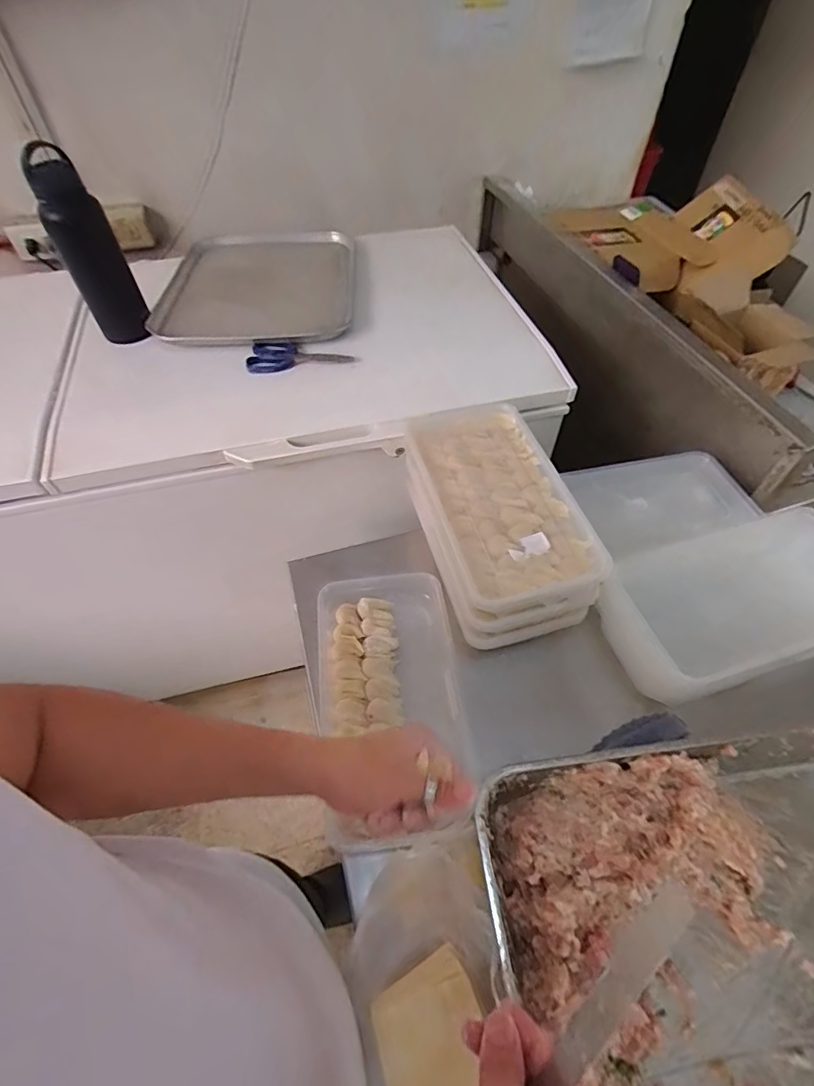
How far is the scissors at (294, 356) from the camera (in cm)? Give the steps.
Edge pixels: (245, 361), (356, 358)
Physical size across the view ≈ 20.1 cm
Apparent size = √((356 − 245)² + (361 − 358)²) = 111 px
Focal length ≈ 480 px
Depth = focal length × physical size ÷ apparent size = 480 × 20.1 ÷ 111 = 86.9 cm
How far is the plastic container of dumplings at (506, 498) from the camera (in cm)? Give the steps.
Edge pixels: (443, 413), (549, 604)
Physical size across the view ≈ 29.4 cm
Apparent size = √((549 − 443)² + (604 − 413)²) = 218 px
Depth = focal length × physical size ÷ apparent size = 480 × 29.4 ÷ 218 = 64.7 cm
